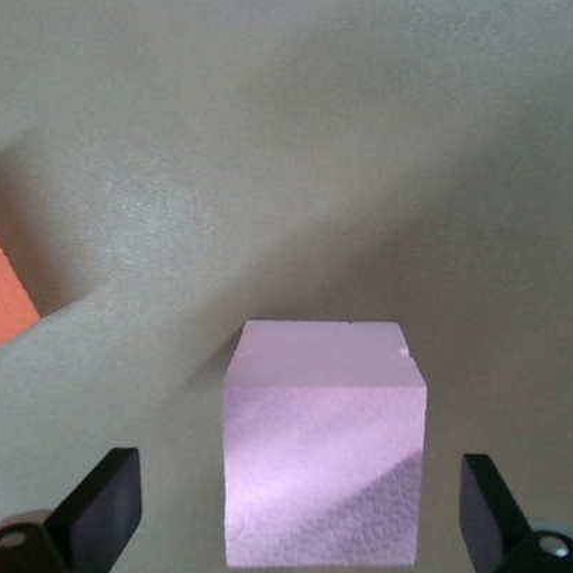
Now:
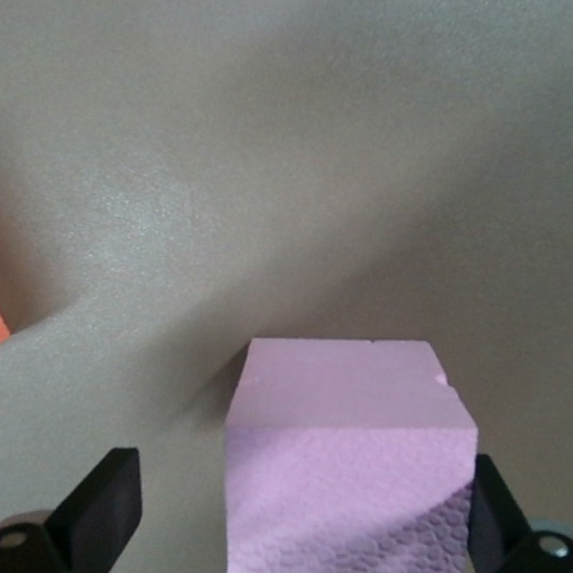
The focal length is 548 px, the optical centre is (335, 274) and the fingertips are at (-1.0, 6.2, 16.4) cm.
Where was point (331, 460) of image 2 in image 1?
[308, 412]
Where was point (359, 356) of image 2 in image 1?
[337, 334]
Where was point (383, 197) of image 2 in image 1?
[364, 198]
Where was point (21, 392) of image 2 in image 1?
[49, 367]
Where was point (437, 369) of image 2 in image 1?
[401, 344]
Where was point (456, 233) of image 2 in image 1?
[430, 228]
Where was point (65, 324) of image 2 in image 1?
[86, 309]
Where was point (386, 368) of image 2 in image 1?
[358, 343]
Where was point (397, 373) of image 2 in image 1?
[367, 347]
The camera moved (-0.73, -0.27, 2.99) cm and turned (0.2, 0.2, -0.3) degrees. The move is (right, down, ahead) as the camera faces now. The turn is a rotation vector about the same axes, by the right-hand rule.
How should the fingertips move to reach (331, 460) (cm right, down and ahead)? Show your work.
Match in image 1: (308, 412)
Lens distortion: small
With the camera's turn undone = (308, 412) rotated by (-0.2, -0.2, 0.3) degrees = (305, 414)
Parallax in y = 414 - 460 = -46 px
Pixels from centre = 414 - 274 = 140 px
Depth = (focal length * move down - pixels from centre * move ahead) / parallax = (548 * (-0.27) - 140 * 2.99) / (-46) = (-147.96 - 418.6) / (-46) = -566.56 / (-46) = 12.3 cm
Right of the camera = (x - centre x) * depth / focal length = (331 - 335) * 12.3 / 548 = -0.1 cm
Down from the camera = (y - centre y) * depth / focal length = (460 - 274) * 12.3 / 548 = 4.2 cm
Offset = (right, down, depth) - fingertips = (-0.1, 4.2, 12.3) - (-1.0, 6.2, 16.4) = (0.9, -2.0, -4.1) cm
Between the fingers? no
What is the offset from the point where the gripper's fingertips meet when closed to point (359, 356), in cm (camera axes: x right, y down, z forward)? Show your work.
Match in image 1: (337, 334)
Lens distortion: small
With the camera's turn undone = (337, 334) rotated by (-0.2, -0.2, 0.3) degrees = (335, 336)
Parallax in x = 335 - 359 = -24 px
Pixels from centre = 335 - 335 = 0 px
Depth = (focal length * move right - pixels from centre * move ahead) / parallax = (548 * (-0.73) - 0 * 2.99) / (-24) = (-400.04 - 0) / (-24) = -400.04 / (-24) = 16.7 cm
Right of the camera = (x - centre x) * depth / focal length = (359 - 335) * 16.7 / 548 = 0.7 cm
Down from the camera = (y - centre y) * depth / focal length = (356 - 274) * 16.7 / 548 = 2.5 cm
Offset = (right, down, depth) - fingertips = (0.7, 2.5, 16.7) - (-1.0, 6.2, 16.4) = (1.7, -3.7, 0.3) cm
Between the fingers? no
